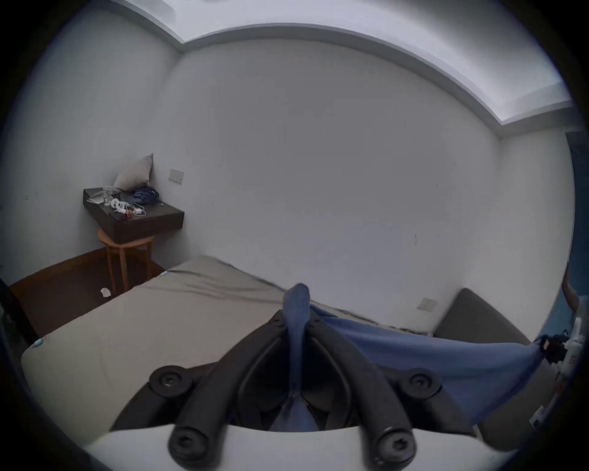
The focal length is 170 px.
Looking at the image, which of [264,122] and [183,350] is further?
[264,122]

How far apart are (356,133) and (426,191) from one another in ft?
1.88

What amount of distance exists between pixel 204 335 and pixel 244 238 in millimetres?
675

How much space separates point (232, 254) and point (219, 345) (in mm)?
685

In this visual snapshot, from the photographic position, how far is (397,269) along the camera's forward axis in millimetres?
1012

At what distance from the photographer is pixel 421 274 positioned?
0.99 m

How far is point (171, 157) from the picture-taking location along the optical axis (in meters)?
1.10

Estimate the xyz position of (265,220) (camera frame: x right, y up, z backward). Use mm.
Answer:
(-185, 100, -1081)

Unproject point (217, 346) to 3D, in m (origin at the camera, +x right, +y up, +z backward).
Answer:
(-0.312, -0.442, -0.565)

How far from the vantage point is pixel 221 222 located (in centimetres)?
113.4

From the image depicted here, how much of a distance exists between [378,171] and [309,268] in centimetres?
73.9

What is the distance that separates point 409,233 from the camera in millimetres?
957

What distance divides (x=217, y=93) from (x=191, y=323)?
4.937 feet

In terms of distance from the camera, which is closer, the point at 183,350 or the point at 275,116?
the point at 183,350

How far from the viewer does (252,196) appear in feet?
3.49

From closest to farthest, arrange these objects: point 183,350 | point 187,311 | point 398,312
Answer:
1. point 183,350
2. point 187,311
3. point 398,312

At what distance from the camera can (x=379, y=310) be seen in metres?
1.08

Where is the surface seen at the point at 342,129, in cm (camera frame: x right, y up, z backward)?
(28.8, 64.3, -89.6)

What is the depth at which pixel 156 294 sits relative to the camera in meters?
0.65

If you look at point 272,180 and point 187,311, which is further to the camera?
point 272,180

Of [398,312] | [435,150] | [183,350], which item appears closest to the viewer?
[183,350]

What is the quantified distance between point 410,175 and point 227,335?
51.76 inches

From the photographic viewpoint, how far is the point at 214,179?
108.2cm
